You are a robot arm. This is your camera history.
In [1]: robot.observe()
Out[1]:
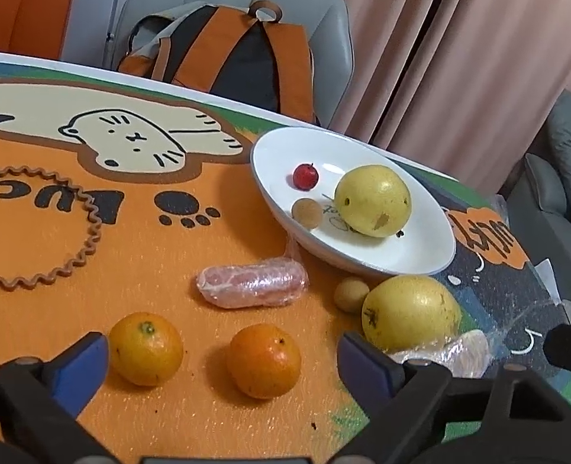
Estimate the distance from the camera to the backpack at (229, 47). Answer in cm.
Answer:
73.3 centimetres
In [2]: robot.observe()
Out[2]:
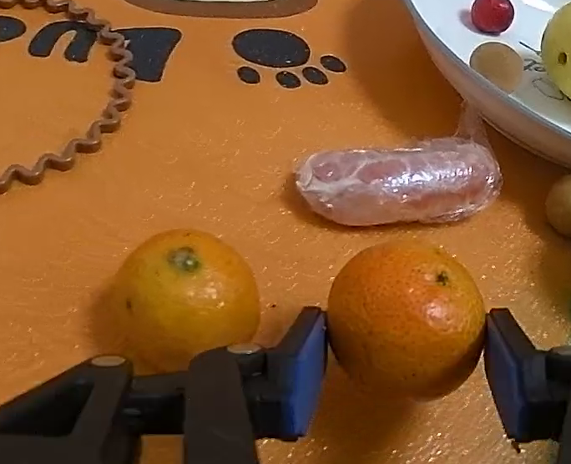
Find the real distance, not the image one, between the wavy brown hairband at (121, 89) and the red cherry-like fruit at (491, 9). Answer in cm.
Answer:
20.2 centimetres
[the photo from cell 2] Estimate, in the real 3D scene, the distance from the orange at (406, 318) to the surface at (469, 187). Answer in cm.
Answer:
10.3 centimetres
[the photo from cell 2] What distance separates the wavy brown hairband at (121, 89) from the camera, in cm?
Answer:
23.9 centimetres
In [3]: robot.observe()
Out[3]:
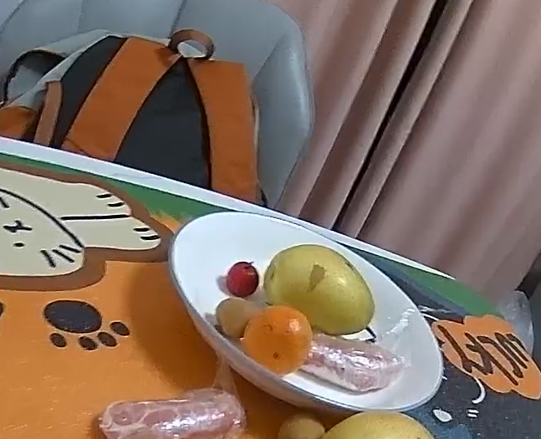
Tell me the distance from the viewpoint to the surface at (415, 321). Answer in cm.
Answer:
46.4 centimetres
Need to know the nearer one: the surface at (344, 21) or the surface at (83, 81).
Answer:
the surface at (83, 81)
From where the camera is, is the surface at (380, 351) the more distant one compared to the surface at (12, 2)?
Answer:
nope
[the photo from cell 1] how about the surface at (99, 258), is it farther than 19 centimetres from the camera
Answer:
yep
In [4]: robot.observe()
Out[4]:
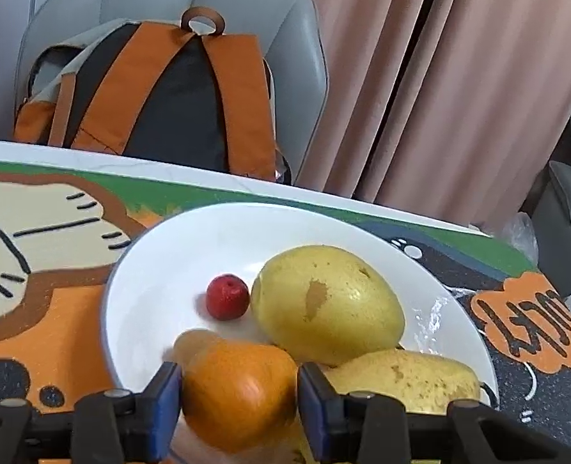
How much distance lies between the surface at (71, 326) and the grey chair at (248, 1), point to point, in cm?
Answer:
61.8 centimetres
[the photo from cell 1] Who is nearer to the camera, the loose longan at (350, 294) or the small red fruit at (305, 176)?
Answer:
the loose longan
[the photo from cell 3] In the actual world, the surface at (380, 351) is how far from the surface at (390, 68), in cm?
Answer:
136.8 centimetres
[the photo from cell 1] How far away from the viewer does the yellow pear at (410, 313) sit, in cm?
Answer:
27.5 centimetres
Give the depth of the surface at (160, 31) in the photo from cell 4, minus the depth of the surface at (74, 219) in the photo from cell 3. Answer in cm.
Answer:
16.0 centimetres
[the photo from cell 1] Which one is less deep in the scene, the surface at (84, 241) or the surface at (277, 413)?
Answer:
the surface at (277, 413)
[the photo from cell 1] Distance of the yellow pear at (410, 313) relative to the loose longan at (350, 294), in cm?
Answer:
5.3 centimetres
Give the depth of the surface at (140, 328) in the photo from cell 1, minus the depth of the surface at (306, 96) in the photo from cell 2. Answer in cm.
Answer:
-5.7 centimetres
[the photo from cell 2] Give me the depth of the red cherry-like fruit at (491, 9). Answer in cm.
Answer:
31.0 centimetres
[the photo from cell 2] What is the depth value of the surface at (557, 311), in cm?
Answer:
21.3 centimetres
